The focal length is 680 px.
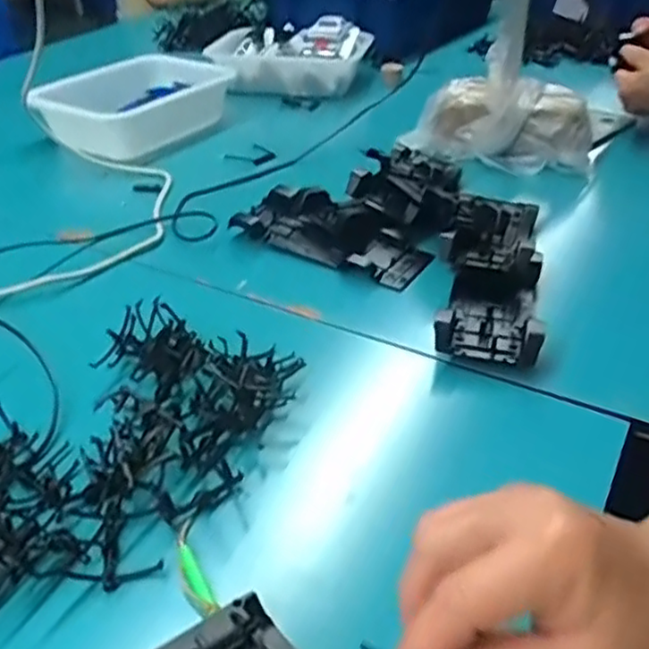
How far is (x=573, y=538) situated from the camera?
248mm

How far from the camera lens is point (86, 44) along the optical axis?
1694mm

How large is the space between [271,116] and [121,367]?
609 millimetres

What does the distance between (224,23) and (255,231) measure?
0.86m

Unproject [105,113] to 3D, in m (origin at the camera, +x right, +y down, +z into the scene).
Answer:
(-0.308, -0.297, 0.959)

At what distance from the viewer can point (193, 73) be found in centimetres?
95.6

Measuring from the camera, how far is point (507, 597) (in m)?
0.25

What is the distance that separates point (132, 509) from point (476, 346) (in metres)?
0.27

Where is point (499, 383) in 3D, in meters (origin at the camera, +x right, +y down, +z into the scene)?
(0.130, 0.043, 0.507)

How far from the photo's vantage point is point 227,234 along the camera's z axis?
2.189ft

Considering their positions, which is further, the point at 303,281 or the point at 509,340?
the point at 303,281

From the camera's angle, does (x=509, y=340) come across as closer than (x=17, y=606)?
No

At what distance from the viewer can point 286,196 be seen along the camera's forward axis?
2.294 feet

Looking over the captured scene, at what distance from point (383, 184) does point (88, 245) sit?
298 mm

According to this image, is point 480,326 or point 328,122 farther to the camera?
point 328,122

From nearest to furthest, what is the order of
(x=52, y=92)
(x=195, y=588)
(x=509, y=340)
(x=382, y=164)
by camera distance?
1. (x=195, y=588)
2. (x=509, y=340)
3. (x=382, y=164)
4. (x=52, y=92)

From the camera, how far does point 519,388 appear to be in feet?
1.65

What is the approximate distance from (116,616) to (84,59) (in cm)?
157.6

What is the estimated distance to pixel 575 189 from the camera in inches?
31.70

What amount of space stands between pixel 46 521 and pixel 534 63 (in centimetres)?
108.3

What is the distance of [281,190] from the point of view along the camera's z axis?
705 millimetres

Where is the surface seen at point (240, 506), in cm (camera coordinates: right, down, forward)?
(-5.5, 11.9, 44.8)

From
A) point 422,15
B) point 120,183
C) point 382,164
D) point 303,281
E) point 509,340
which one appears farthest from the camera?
point 422,15
